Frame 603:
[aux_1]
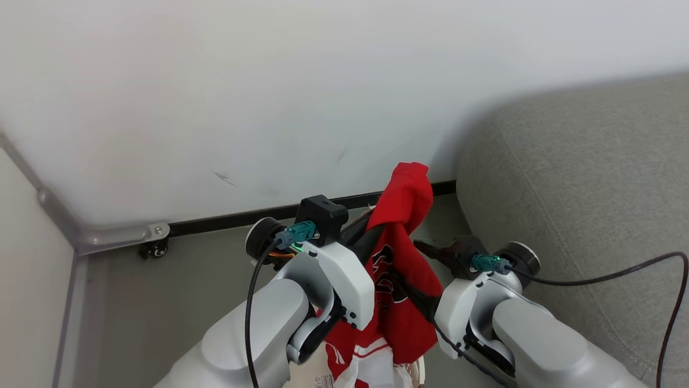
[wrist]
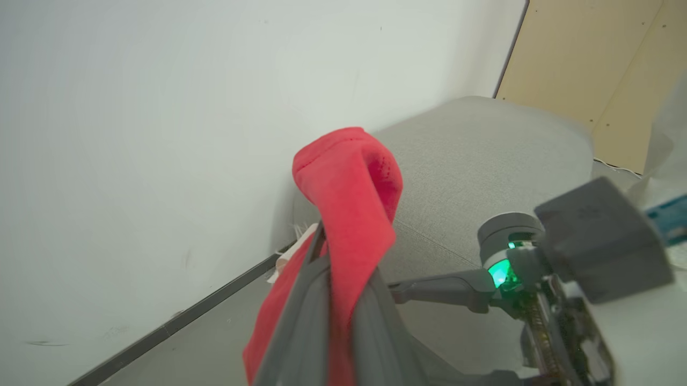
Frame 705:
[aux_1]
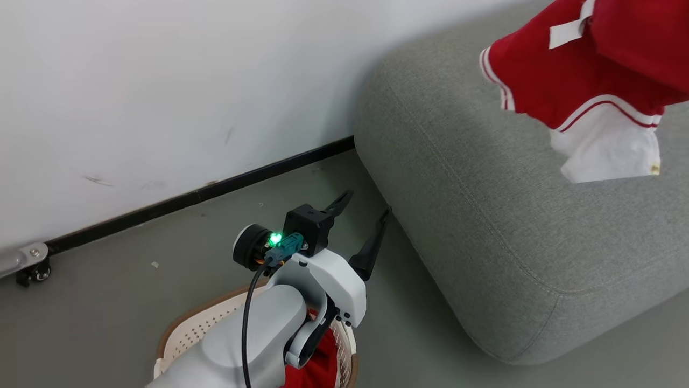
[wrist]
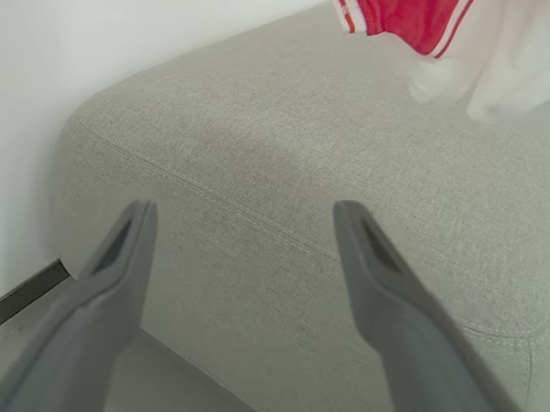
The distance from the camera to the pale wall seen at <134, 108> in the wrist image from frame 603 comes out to thirty-seven centimetres.
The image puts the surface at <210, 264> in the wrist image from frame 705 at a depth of forty centimetres.
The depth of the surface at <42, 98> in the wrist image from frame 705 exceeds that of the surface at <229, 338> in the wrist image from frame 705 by eight centimetres.
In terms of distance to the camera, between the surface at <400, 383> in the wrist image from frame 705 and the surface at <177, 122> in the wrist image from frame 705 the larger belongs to the surface at <177, 122> in the wrist image from frame 705.
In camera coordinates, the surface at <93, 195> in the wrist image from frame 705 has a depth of forty-five centimetres.
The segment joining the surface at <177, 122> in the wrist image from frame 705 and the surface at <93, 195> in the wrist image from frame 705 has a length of twelve centimetres.
